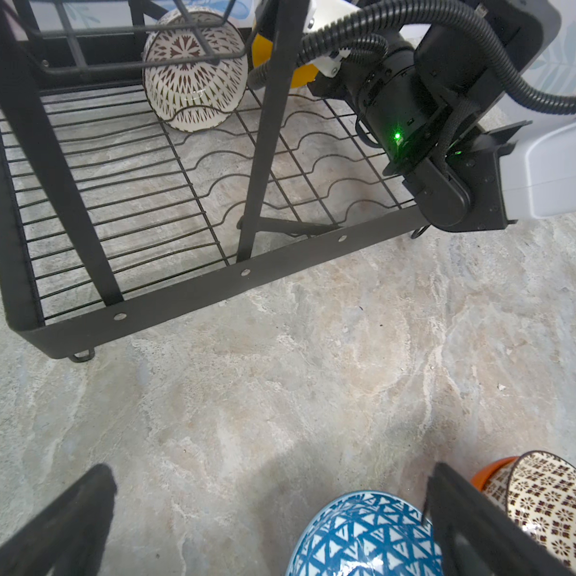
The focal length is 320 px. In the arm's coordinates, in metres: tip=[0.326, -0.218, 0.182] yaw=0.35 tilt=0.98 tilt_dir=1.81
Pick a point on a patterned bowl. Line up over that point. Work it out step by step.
Patterned bowl: at (370, 534)
Going straight down, the gripper lands at: (229, 486)
Error right in the image ≈ 0.101 m
Error up in the image ≈ -0.029 m
Image right, in the arm's axes = (cos(yaw), sin(yaw)) = (cos(0.35), sin(0.35)) = (0.939, 0.343)
Image up, in the arm's axes = (-sin(yaw), cos(yaw)) = (-0.343, 0.939)
Move = error right * image right + error up * image up = 0.101 * (0.939, 0.343) + (-0.029) * (-0.343, 0.939) = (0.105, 0.007) m
New position = tip + move = (0.326, -0.218) + (0.105, 0.007) = (0.431, -0.211) m
Length of the move = sqrt(0.105^2 + 0.007^2) = 0.105 m
Already lined up (within 0.02 m)? 0.105 >= 0.02, so no
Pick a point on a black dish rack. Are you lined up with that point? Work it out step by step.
Black dish rack: at (130, 209)
Going straight down, the gripper lands at: (229, 486)
Error right in the image ≈ -0.112 m
Error up in the image ≈ 0.228 m
Image right, in the arm's axes = (cos(yaw), sin(yaw)) = (cos(0.35), sin(0.35)) = (0.939, 0.343)
Image up, in the arm's axes = (-sin(yaw), cos(yaw)) = (-0.343, 0.939)
Move = error right * image right + error up * image up = -0.112 * (0.939, 0.343) + 0.228 * (-0.343, 0.939) = (-0.183, 0.176) m
New position = tip + move = (0.326, -0.218) + (-0.183, 0.176) = (0.143, -0.042) m
Length of the move = sqrt((-0.183)^2 + 0.176^2) = 0.254 m
Lined up (within 0.02 m)? 0.254 >= 0.02, so no
